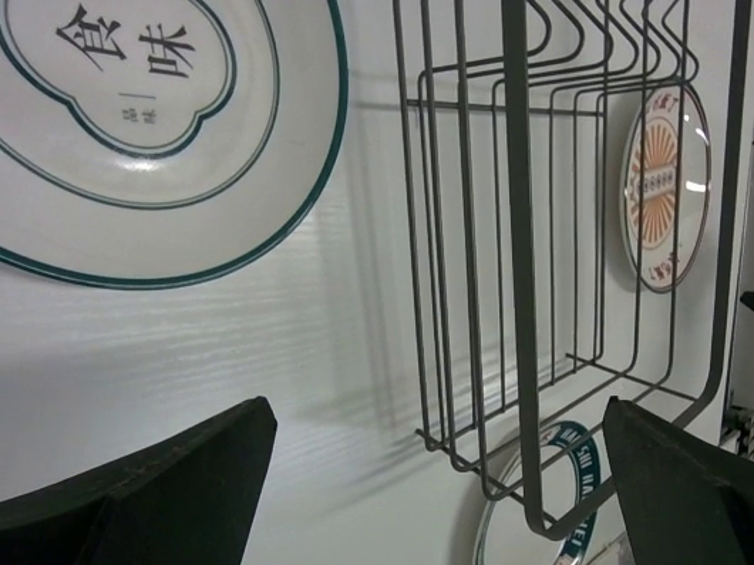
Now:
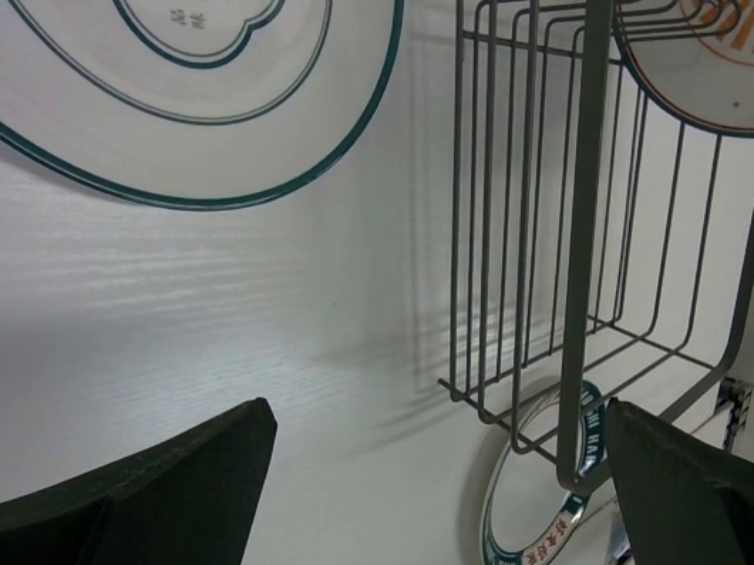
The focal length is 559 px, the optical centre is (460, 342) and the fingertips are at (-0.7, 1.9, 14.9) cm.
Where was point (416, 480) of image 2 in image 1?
[400, 533]
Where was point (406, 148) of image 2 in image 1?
[362, 212]
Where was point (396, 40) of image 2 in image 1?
[341, 114]
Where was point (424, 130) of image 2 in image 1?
[378, 193]
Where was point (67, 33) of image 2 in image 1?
[26, 141]
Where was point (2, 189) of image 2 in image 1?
out of view
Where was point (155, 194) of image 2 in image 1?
[113, 278]
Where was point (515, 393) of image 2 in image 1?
[484, 438]
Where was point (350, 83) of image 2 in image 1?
[301, 158]
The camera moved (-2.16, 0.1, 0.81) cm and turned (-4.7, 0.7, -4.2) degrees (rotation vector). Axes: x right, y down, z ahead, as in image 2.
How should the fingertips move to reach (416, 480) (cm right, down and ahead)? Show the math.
In image 1: (400, 533)
Lens distortion: small
With the camera's turn undone = (400, 533) rotated by (4.7, -0.7, 4.2) degrees = (383, 478)
Disparity in x = 383 - 416 = -33 px
Pixels from centre = 383 - 460 = -77 px
Depth = (focal length * move right - pixels from centre * move ahead) / disparity = (559 * (-2.16) - (-77) * 0.81) / (-33) = (-1207.44 - (-62.37)) / (-33) = -1145.07 / (-33) = 34.7 cm
Right of the camera = (x - centre x) * depth / focal length = (416 - 460) * 34.7 / 559 = -2.7 cm
Down from the camera = (y - centre y) * depth / focal length = (480 - 342) * 34.7 / 559 = 8.6 cm
Offset = (right, down, depth) - fingertips = (-2.7, 8.6, 34.7) - (-0.7, 1.9, 14.9) = (-2.0, 6.7, 19.8) cm
Is that point where the fingertips would close? no
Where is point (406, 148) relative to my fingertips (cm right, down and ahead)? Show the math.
In image 1: (362, 212)
Lens distortion: small
With the camera's turn undone = (362, 212) rotated by (4.7, -0.7, 4.2) degrees = (364, 155)
Disparity in x = 364 - 406 = -42 px
Pixels from centre = 364 - 460 = -96 px
Depth = (focal length * move right - pixels from centre * move ahead) / disparity = (559 * (-2.16) - (-96) * 0.81) / (-42) = (-1207.44 - (-77.76)) / (-42) = -1129.68 / (-42) = 26.9 cm
Right of the camera = (x - centre x) * depth / focal length = (406 - 460) * 26.9 / 559 = -2.6 cm
Down from the camera = (y - centre y) * depth / focal length = (148 - 342) * 26.9 / 559 = -9.3 cm
Offset = (right, down, depth) - fingertips = (-2.6, -9.3, 26.9) - (-0.7, 1.9, 14.9) = (-1.9, -11.2, 12.0) cm
Is that point where the fingertips would close? no
